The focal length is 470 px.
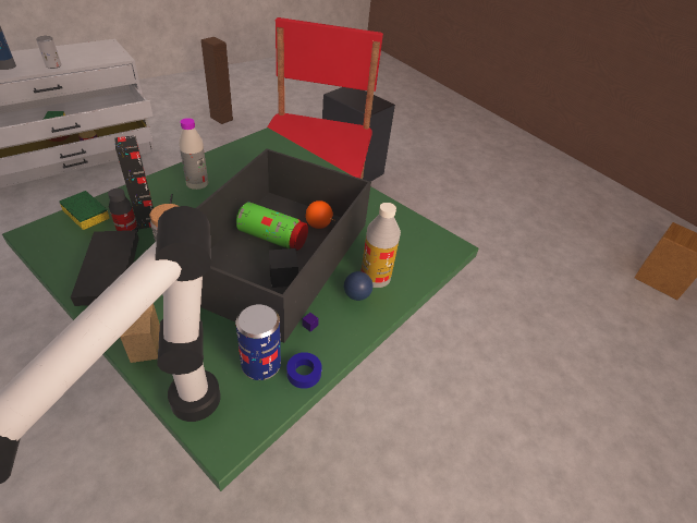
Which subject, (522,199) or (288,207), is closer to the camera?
(288,207)

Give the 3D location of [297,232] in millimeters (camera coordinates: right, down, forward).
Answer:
(-104, -59, 958)

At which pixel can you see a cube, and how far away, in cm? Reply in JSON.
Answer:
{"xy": [282, 267], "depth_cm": 88.9}

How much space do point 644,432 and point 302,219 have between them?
4.635ft

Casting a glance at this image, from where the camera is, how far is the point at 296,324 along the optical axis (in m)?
0.860

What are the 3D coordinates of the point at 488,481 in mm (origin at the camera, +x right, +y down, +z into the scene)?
(430, 674, 1437)

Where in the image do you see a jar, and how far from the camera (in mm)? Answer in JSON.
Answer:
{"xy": [271, 226], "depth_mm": 968}

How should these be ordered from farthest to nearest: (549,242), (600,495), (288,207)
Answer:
(549,242) > (600,495) > (288,207)

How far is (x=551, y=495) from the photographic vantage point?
142.2 cm

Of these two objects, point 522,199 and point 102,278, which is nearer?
point 102,278

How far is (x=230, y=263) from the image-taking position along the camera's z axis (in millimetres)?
959

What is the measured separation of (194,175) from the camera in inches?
43.64

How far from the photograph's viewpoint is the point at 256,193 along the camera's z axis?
42.85 inches

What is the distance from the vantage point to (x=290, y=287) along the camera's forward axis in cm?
76.7

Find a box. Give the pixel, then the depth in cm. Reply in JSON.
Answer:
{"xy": [104, 264], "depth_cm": 89.6}

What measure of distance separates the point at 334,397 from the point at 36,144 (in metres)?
1.993

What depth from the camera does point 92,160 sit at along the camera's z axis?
2.416 metres

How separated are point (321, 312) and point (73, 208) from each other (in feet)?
1.933

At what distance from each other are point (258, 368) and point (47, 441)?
107.7 centimetres

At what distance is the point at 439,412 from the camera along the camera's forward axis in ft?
5.220
